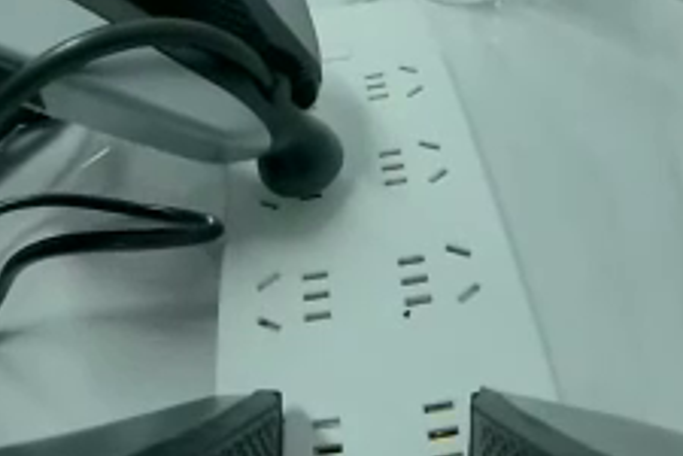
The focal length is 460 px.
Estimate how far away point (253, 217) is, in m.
0.150
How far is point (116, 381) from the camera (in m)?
0.153
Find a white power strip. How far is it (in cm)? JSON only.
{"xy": [371, 299], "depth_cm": 12.9}
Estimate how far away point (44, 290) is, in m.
0.175
